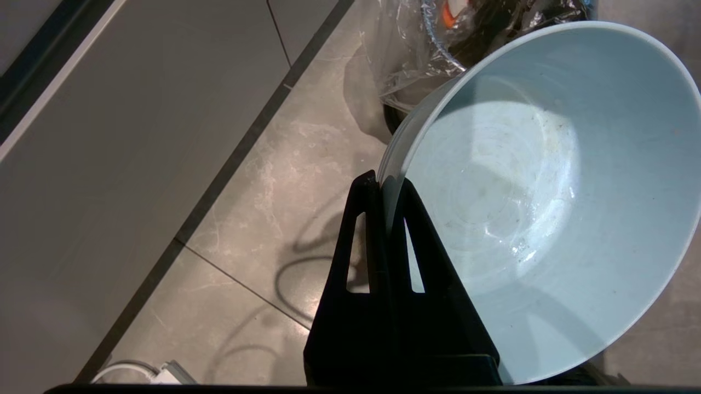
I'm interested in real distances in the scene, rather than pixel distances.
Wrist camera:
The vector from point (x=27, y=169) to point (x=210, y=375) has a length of 49 centimeters.
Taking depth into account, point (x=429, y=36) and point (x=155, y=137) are 32 centimeters apart.
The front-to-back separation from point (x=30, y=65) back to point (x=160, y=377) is 38 centimeters.
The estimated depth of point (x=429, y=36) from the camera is 40 centimeters.
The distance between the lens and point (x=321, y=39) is 71 centimeters.
